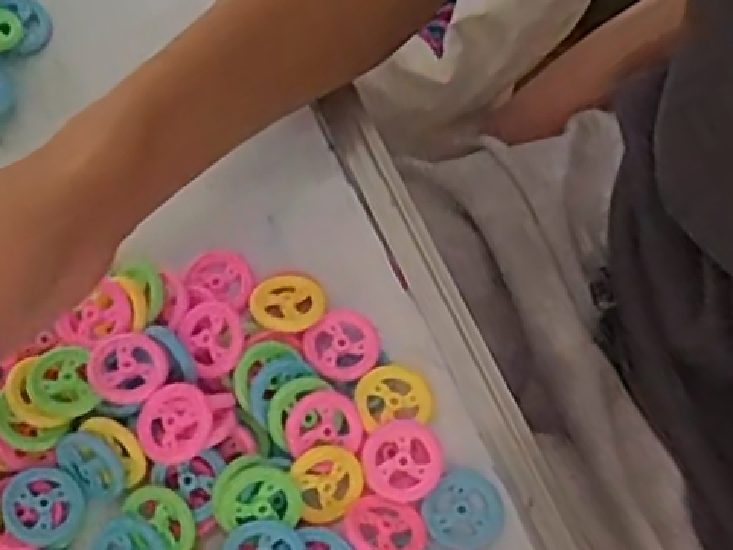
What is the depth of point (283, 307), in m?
0.35
